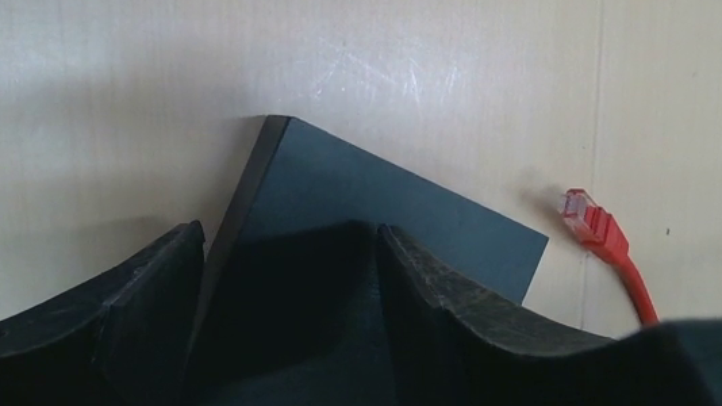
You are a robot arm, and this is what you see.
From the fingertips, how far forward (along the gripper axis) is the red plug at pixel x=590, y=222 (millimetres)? 28
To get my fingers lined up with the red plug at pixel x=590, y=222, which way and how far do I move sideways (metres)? right by 0.111
